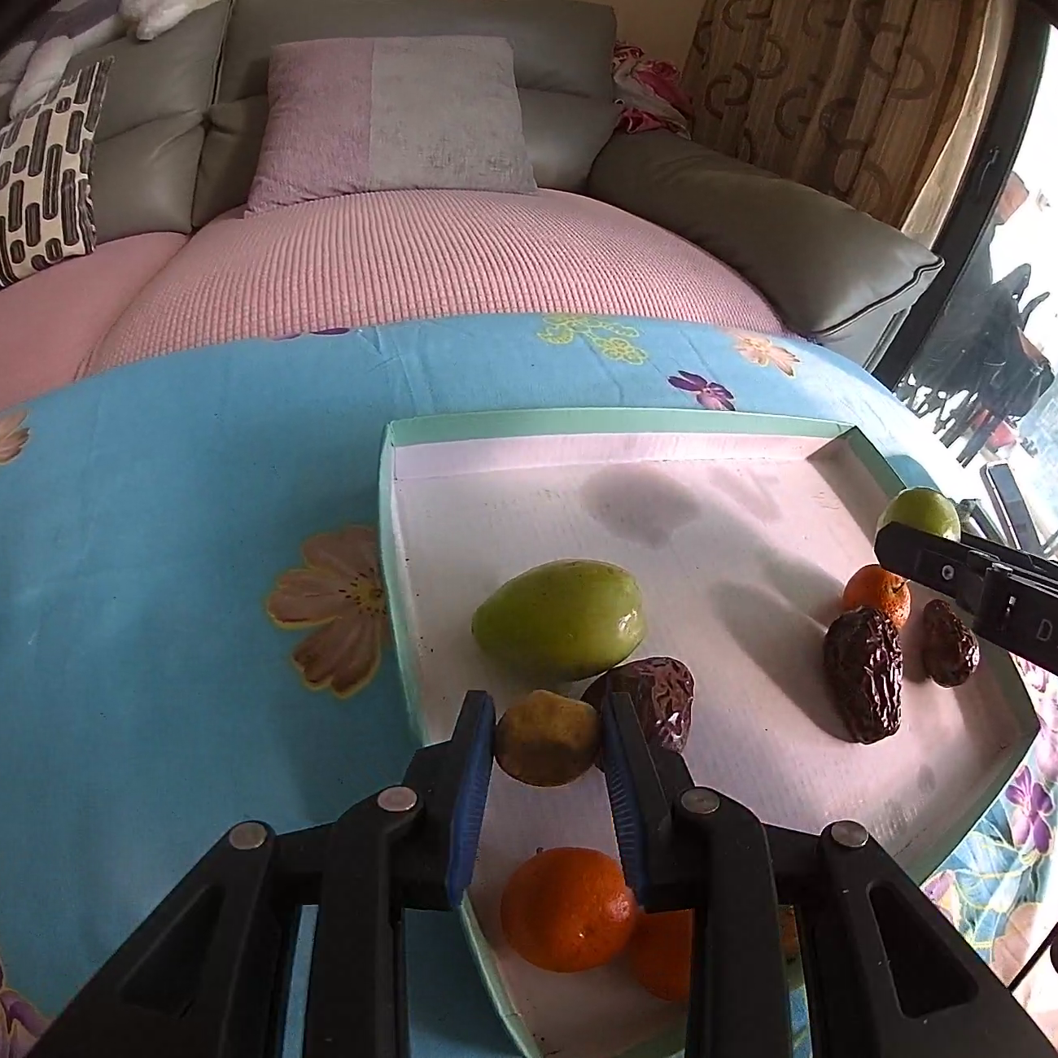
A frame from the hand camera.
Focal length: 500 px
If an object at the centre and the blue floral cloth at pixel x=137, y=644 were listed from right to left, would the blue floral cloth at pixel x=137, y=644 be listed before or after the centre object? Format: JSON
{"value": "after"}
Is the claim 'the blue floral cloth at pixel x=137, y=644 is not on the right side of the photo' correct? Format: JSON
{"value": "yes"}
